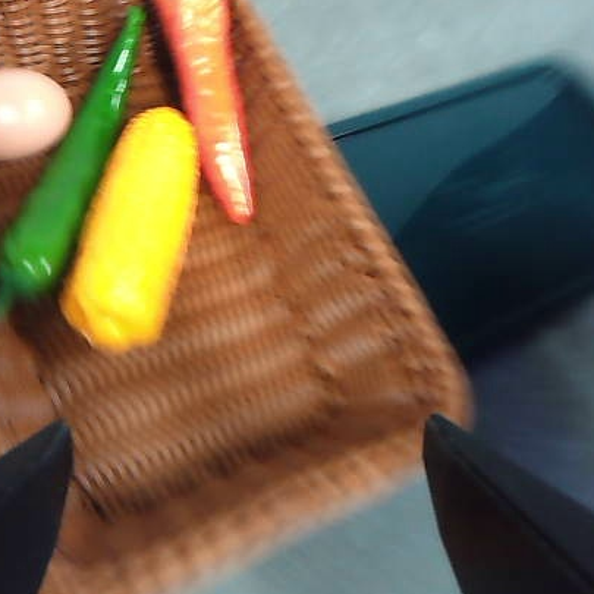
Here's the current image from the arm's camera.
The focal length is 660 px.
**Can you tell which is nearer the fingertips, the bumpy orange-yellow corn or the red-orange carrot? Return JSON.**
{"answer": "bumpy orange-yellow corn"}

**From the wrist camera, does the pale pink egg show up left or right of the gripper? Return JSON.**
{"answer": "left"}

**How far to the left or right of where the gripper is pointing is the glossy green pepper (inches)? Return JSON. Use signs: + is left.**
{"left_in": 3.5}

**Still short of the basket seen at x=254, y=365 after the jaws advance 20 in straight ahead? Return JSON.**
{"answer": false}

